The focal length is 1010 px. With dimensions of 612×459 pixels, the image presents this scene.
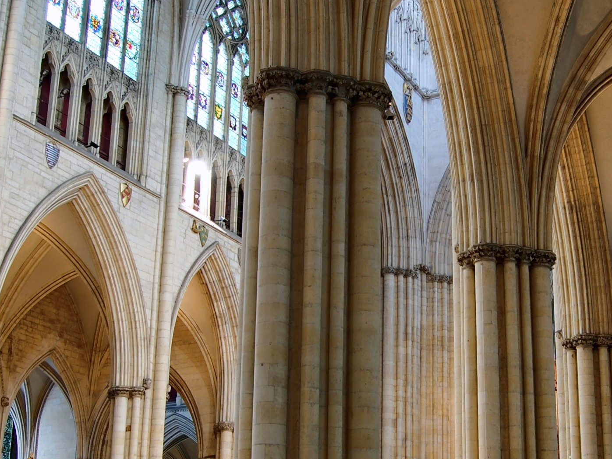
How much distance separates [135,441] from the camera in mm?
23985

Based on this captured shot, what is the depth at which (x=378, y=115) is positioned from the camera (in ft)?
41.0

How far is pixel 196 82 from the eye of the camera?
28038 millimetres

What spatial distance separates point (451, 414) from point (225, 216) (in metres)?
8.37

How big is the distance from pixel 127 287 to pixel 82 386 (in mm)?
8501

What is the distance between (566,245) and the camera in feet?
78.4

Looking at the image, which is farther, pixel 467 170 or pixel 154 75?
pixel 154 75

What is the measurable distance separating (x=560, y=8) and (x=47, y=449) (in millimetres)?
23523

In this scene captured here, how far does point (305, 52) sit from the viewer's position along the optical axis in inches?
487

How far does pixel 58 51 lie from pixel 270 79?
506 inches

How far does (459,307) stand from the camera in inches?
686

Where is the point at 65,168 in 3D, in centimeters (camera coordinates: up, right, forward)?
(130, -526, 2319)

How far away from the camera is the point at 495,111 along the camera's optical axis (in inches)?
715

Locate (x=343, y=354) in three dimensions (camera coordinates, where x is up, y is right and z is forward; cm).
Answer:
(-140, 42, 1125)

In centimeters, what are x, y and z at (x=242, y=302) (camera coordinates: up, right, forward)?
(-84, -70, 1155)

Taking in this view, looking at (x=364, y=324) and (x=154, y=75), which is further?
(x=154, y=75)

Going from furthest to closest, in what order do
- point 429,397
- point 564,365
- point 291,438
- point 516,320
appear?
point 429,397 → point 564,365 → point 516,320 → point 291,438

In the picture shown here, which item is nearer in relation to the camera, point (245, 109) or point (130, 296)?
point (130, 296)

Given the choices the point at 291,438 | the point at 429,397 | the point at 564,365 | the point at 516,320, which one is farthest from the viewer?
the point at 429,397

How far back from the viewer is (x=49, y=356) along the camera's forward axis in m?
31.1

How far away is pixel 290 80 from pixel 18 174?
11.5 meters

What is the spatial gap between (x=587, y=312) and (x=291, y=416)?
47.1 feet

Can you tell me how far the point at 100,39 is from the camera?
82.0ft
